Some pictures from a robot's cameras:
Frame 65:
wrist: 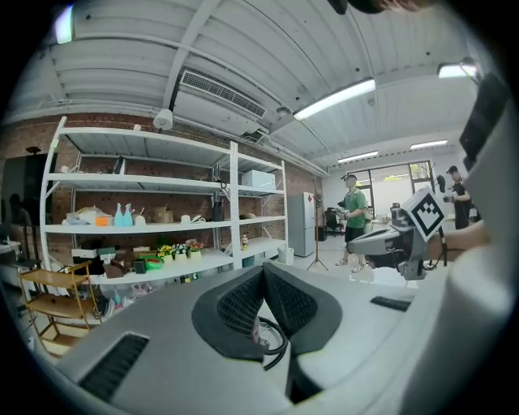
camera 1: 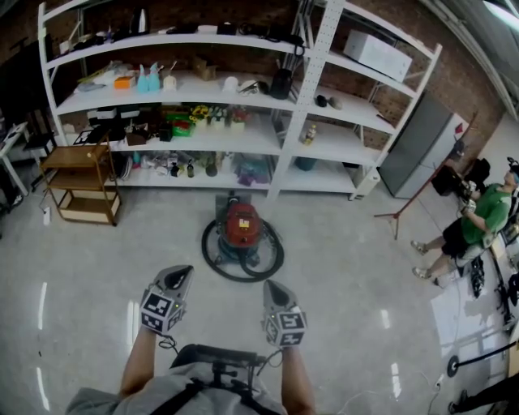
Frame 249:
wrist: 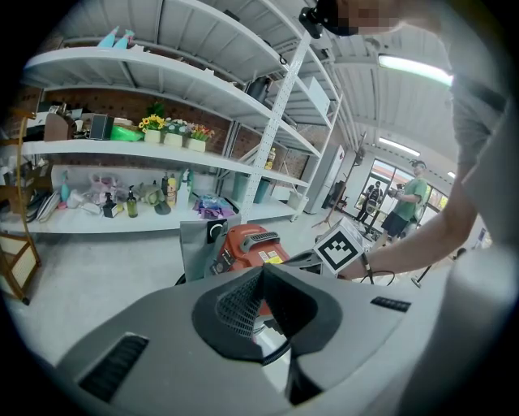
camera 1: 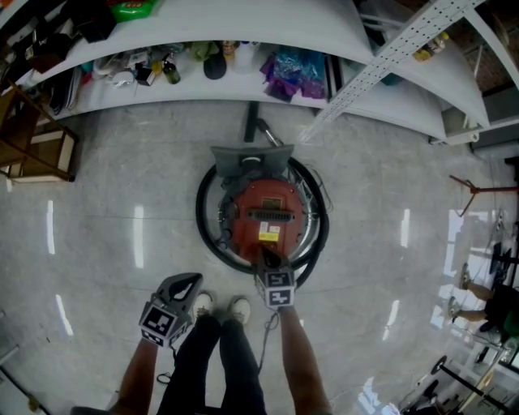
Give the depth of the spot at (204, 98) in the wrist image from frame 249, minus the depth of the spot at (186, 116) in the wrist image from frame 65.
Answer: -2.4 feet
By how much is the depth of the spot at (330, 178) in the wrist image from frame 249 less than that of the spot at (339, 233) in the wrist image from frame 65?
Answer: 7.8 feet
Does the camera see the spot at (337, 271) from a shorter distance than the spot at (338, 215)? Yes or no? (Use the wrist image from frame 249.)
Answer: yes
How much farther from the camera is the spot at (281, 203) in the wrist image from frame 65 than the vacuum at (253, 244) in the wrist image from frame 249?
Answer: 9.0 feet
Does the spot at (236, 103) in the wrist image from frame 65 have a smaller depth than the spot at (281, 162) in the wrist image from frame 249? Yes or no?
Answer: yes
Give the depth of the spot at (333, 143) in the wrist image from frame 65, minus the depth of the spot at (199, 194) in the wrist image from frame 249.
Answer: 5.9 feet
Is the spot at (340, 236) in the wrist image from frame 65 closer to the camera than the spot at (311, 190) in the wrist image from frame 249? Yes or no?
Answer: no
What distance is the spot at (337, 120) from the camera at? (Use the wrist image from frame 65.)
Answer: 6.6 feet
